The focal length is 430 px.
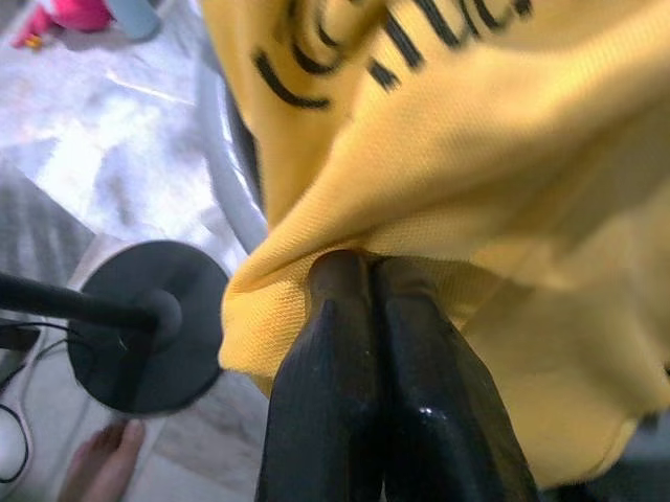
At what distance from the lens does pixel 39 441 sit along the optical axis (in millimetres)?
714

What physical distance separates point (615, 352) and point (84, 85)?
107.0cm

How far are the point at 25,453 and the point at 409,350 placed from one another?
895 mm

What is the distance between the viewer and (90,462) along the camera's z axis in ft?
2.239

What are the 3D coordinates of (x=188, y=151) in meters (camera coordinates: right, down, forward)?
(-0.288, -0.194, 0.836)

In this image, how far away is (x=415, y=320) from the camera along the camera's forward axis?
6.7 centimetres

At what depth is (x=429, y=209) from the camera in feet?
0.278

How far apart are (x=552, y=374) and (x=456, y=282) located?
39 mm

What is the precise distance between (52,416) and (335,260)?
2.786ft

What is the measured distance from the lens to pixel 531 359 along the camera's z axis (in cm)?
11.0

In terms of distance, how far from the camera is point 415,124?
0.072 m

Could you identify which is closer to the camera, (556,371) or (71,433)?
(556,371)

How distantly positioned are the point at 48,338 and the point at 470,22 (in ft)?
2.923

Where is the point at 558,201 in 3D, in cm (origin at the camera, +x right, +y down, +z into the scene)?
(4.8, -1.1, 9.2)

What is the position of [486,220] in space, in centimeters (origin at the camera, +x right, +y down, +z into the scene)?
(3.1, -0.6, 8.9)

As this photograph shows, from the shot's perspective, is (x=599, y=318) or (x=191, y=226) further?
(x=191, y=226)

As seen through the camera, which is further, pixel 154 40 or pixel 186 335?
pixel 154 40

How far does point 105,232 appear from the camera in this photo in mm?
801

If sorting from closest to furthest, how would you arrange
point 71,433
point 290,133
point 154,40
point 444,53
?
point 444,53
point 290,133
point 71,433
point 154,40

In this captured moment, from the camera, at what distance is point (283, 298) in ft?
0.323

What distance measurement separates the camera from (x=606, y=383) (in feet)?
0.354

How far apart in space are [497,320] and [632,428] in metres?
0.046

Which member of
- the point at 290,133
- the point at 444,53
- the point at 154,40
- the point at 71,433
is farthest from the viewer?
the point at 154,40
